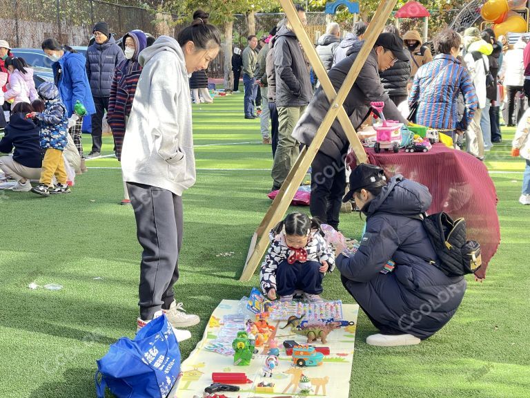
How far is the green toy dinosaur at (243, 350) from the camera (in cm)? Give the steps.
Edge pixels: (243, 330), (243, 366)
Actual size ≈ 20.9 cm
Size in the image = 366 − 330 = 36 px
Focal length ≈ 690 px
Depth = focal length × actual size ÷ size in the image = 690 × 20.9 ÷ 36 = 400.6 cm
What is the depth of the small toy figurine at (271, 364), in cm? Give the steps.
Edge pixels: (272, 355), (268, 377)
Actual size ≈ 13.3 cm
Size in the image = √((272 − 268)² + (377 − 355)²) = 22 px
Depth = focal length × actual size ÷ size in the image = 690 × 13.3 ÷ 22 = 417.1 cm
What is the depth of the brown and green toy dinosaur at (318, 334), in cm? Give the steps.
Edge pixels: (292, 330), (339, 327)
Actual size ≈ 31.0 cm
Size in the image = √((339 − 292)² + (330 − 327)²) = 47 px
Depth = focal length × actual size ÷ size in the image = 690 × 31.0 ÷ 47 = 455.1 cm
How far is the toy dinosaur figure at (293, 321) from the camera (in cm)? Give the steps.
Edge pixels: (282, 328), (304, 314)
Actual size ≈ 17.7 cm
Size in the image = √((304 − 282)² + (328 − 314)²) = 26 px
Depth = focal length × actual size ÷ size in the image = 690 × 17.7 ÷ 26 = 469.7 cm
